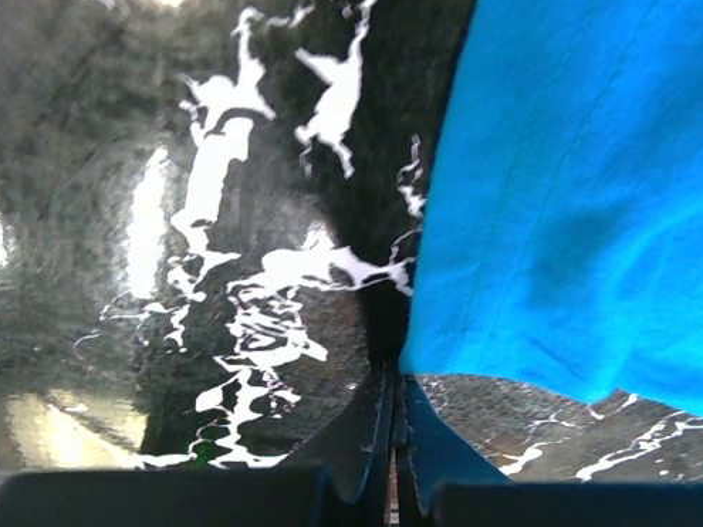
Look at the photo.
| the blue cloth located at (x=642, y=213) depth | 87 millimeters |
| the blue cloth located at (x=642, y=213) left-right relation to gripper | right |
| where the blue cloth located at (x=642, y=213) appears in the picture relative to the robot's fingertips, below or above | above |
